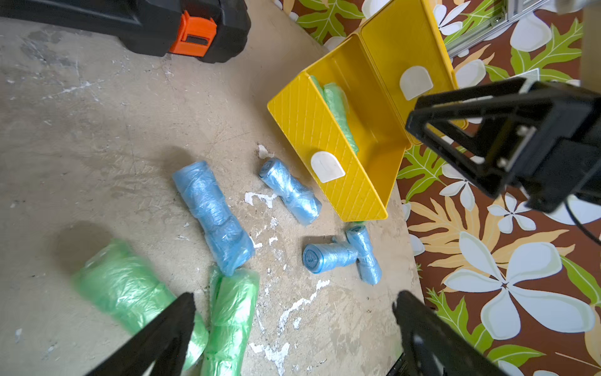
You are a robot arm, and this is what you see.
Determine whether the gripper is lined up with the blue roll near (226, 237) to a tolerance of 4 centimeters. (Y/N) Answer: N
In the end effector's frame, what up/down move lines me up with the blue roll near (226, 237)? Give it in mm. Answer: The up/down move of the end effector in its own frame that lines it up with the blue roll near (226, 237) is 49 millimeters down.
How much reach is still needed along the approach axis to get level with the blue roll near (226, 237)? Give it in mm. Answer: Measured along the approach axis, the fingertips are short of the blue roll near (226, 237) by 102 millimeters.
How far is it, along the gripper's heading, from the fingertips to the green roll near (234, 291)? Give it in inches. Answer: The approach depth from the fingertips to the green roll near (234, 291) is about 3.0 inches.
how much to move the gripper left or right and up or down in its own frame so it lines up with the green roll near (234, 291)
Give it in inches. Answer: To center the green roll near (234, 291) on the tool axis, the gripper moves 2.4 inches to the left and 3.5 inches down.
